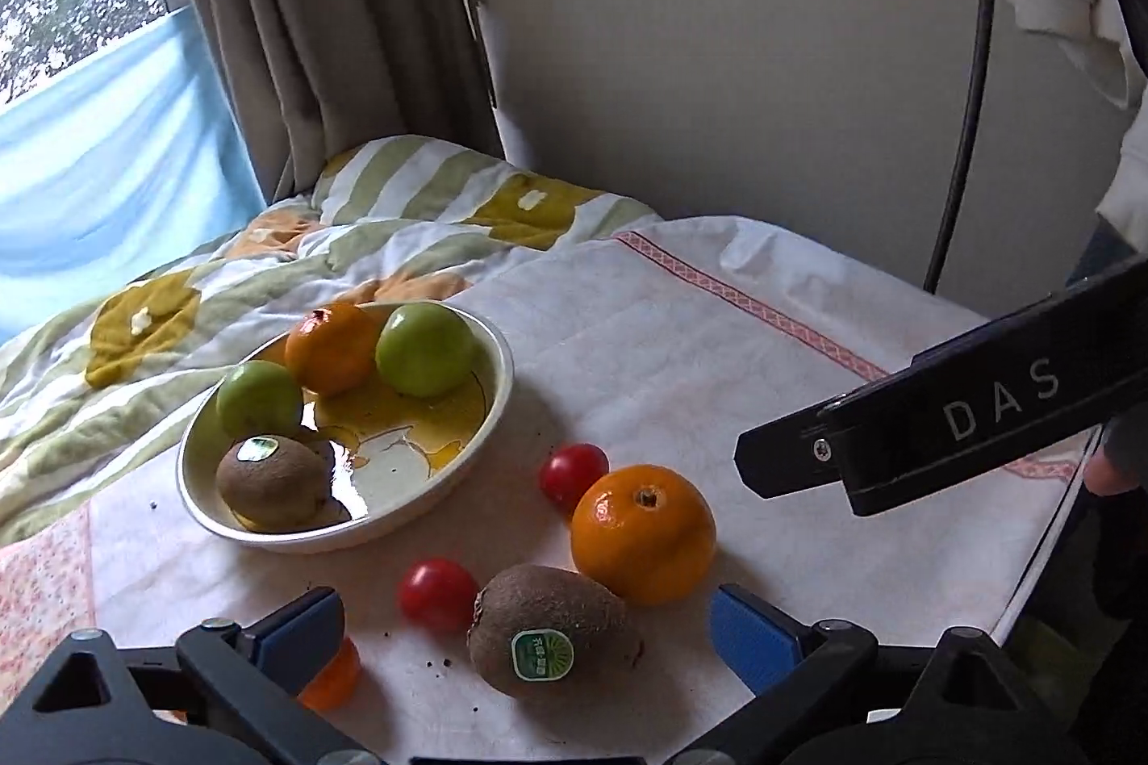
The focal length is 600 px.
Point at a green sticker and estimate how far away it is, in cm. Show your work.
Location: (550, 640)
Endpoints: (510, 656), (574, 656)
Size in the image = 574 - 510 = 64 px
Physical size ≈ 2.2 cm
Depth = focal length * physical size / size in the image = 600 * 2.2 / 64 = 20.6 cm
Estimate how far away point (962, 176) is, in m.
0.434
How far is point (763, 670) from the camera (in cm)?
11.0
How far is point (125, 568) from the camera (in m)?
0.295
